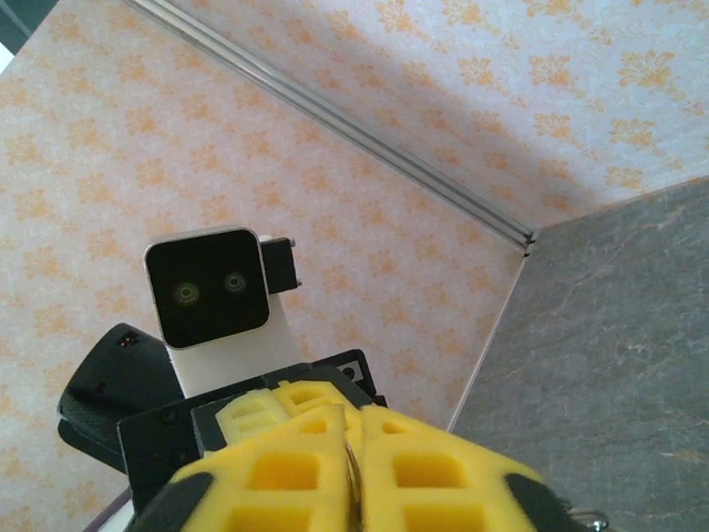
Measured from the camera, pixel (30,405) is 67cm away.
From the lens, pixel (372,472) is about 6cm away.
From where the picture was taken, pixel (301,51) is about 69cm away.
